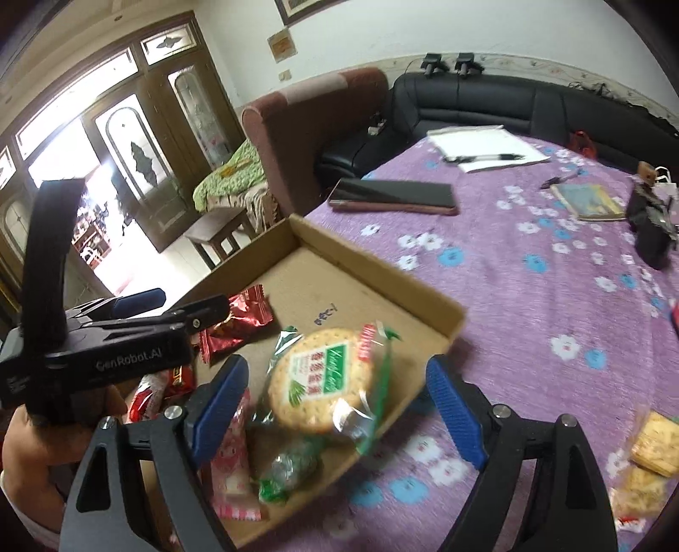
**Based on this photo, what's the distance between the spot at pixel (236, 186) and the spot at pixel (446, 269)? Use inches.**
About 67 in.

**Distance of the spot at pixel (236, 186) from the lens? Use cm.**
About 158 cm.

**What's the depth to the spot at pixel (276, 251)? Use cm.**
About 27 cm.

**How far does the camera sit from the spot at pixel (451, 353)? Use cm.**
About 17 cm.

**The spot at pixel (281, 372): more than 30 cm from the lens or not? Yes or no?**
No.

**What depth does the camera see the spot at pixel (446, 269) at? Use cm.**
About 22 cm.

